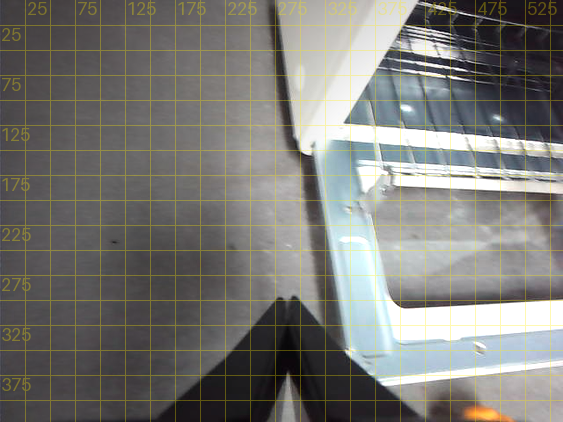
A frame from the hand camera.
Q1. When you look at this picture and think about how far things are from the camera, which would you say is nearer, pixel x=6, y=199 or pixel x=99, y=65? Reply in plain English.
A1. It looks like pixel x=6, y=199 is nearer.

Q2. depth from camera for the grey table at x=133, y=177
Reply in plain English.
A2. It's roughly 27.6 cm from the lens.

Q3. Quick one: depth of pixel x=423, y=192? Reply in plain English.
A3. It's roughly 34.3 cm from the lens.

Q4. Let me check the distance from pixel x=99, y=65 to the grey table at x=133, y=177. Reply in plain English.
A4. That's roughly 10.4 cm.

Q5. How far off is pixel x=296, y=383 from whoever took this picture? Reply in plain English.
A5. Pixel x=296, y=383 sits about 9.9 cm away.

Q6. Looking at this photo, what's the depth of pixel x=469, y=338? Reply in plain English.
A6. 24.3 cm or so.

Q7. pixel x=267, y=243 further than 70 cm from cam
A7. Nope.

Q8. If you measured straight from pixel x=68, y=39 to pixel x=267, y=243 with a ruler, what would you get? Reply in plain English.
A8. Roughly 22.6 cm.

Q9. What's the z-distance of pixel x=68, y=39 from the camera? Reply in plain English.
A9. 31.5 cm from the camera.

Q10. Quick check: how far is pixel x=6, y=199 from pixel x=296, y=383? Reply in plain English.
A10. Roughly 23.5 cm in a straight line.

